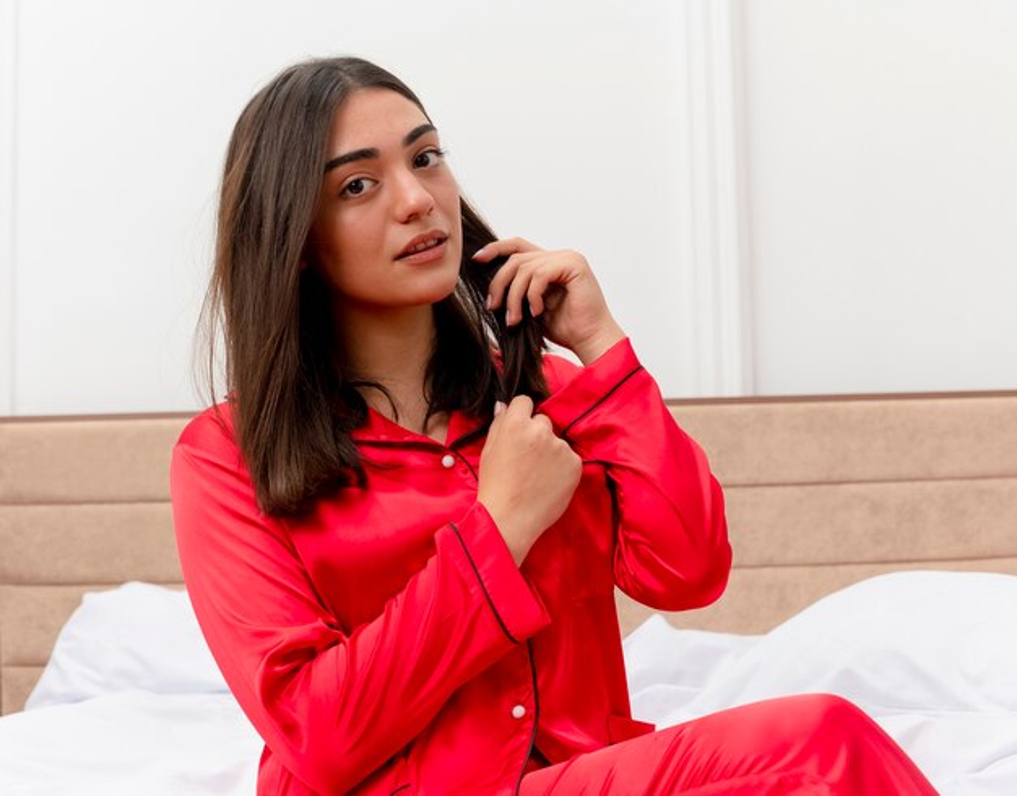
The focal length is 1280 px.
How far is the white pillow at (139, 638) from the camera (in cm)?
252.5
